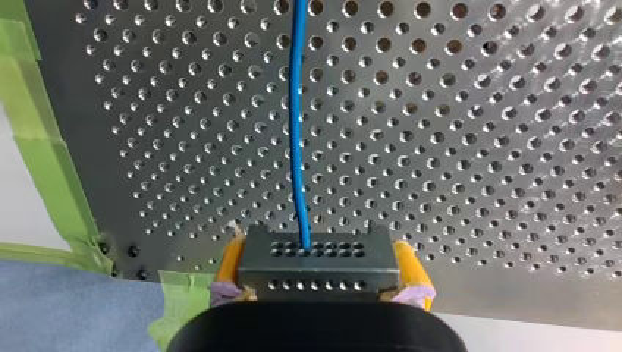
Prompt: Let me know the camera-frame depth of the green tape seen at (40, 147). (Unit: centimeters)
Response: Its depth is about 34.9 cm.

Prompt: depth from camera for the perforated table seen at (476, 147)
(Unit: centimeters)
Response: It's 29.4 cm away.

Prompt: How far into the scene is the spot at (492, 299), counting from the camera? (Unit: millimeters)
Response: 377 mm from the camera.

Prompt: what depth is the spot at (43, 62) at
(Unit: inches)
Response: Roughly 12.0 in.

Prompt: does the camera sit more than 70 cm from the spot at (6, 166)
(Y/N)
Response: N

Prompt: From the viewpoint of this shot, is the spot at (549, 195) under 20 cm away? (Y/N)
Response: N

